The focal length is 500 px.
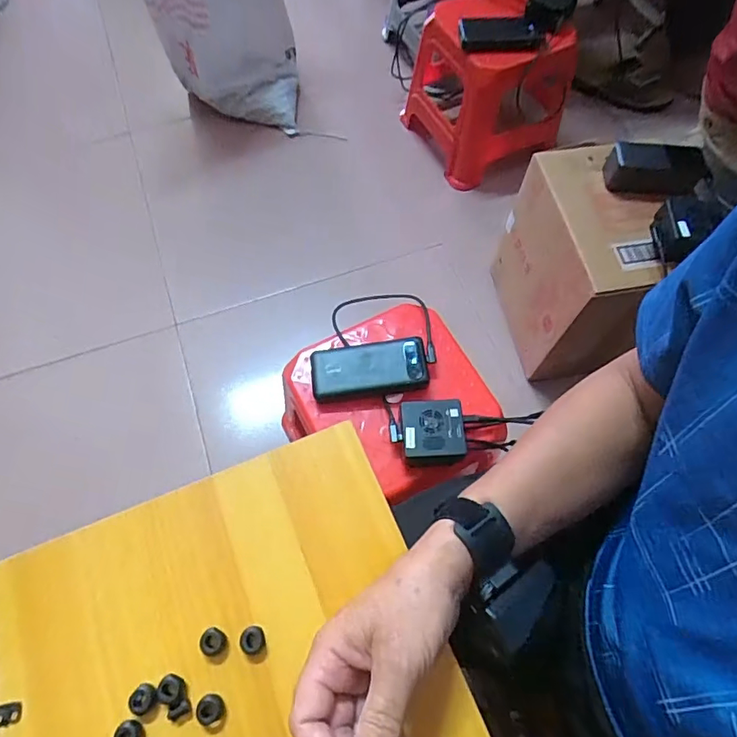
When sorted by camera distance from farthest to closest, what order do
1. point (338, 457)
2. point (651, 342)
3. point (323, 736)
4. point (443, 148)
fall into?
point (443, 148), point (338, 457), point (651, 342), point (323, 736)

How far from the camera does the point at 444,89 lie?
114.6cm

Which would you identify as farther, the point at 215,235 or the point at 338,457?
the point at 215,235

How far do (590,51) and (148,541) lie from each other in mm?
1340

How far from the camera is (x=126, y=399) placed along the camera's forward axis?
100.9 centimetres

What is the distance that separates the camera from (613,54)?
3.881 ft

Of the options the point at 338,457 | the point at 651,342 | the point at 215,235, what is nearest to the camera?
the point at 651,342

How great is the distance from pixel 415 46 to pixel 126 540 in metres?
1.231

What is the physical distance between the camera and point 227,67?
1.018m

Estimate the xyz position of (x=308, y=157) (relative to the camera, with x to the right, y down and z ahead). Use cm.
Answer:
(-13.4, -47.6, 112.9)

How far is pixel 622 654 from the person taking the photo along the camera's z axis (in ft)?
1.080

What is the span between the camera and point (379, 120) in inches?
44.45

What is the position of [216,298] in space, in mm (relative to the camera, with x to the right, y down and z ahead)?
(-442, -203, 1460)

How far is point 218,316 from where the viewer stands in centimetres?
101.3

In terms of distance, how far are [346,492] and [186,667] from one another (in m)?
0.164

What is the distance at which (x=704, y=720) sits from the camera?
0.866ft

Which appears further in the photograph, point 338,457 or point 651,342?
point 338,457

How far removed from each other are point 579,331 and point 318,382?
0.421 meters

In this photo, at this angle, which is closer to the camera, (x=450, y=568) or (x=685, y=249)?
(x=450, y=568)

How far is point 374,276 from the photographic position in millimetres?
1054

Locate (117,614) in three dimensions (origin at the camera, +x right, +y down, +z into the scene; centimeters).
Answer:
(-18.1, 17.7, 36.2)

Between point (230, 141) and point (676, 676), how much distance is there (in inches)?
44.68

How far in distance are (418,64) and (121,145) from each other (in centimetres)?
68.3
